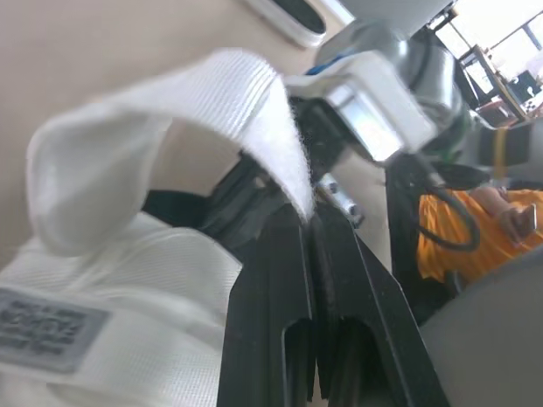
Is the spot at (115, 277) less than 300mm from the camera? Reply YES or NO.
YES
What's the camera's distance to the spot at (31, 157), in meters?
The spot at (31, 157) sits about 0.090m away.
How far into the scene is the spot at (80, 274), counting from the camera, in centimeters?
Depth: 12.8cm.
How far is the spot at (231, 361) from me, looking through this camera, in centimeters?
About 5.5cm from the camera.
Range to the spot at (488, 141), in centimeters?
Around 33.4cm.
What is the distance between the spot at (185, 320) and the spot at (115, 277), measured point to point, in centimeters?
The distance is about 3.2cm.
